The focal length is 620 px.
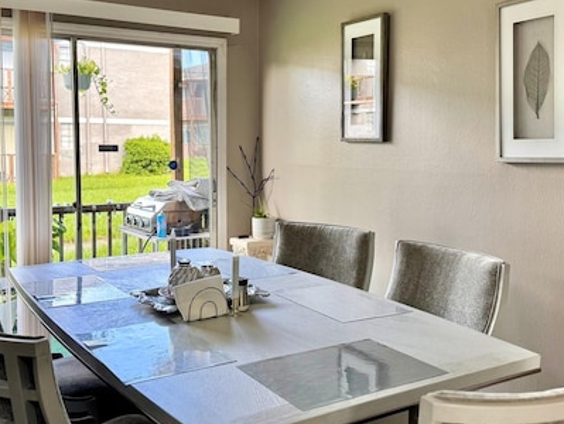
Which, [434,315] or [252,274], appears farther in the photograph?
[252,274]

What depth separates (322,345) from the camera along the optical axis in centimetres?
174

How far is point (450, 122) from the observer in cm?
287

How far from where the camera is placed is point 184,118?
4.09 metres

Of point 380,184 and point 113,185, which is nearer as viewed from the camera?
point 380,184

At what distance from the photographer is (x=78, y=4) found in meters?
3.43

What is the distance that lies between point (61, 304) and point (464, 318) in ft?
4.64

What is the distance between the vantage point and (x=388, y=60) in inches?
125

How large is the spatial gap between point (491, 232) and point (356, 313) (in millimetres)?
962

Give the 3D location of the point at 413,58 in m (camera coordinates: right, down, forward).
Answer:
(0.65, -0.76, 3.05)

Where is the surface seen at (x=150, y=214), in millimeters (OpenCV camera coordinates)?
(-857, 12, 4011)

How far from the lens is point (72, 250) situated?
378cm

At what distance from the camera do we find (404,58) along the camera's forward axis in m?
3.10

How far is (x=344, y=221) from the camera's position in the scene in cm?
358

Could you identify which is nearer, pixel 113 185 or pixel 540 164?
pixel 540 164

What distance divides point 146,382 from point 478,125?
1.90 meters

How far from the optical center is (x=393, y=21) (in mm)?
3144

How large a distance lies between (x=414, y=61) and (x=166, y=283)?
1640 mm

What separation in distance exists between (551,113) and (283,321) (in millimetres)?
1344

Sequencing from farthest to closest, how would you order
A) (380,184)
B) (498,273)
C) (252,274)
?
(380,184), (252,274), (498,273)

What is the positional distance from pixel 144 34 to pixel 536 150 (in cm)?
247

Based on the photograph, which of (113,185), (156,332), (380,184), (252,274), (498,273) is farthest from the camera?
(113,185)

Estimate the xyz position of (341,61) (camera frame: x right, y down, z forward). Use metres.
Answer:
(0.34, -0.86, 3.51)
